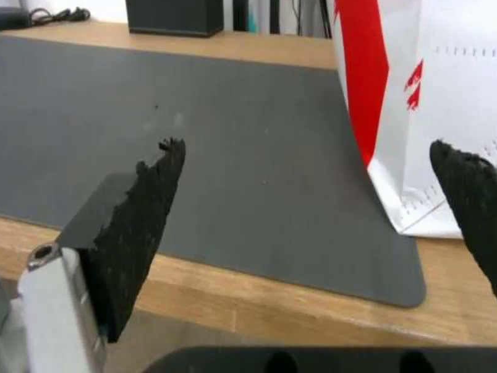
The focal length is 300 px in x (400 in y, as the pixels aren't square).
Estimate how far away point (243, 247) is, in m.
0.213
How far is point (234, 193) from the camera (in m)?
0.261
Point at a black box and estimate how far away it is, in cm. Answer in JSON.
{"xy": [164, 5], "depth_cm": 70.7}
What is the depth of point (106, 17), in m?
0.876
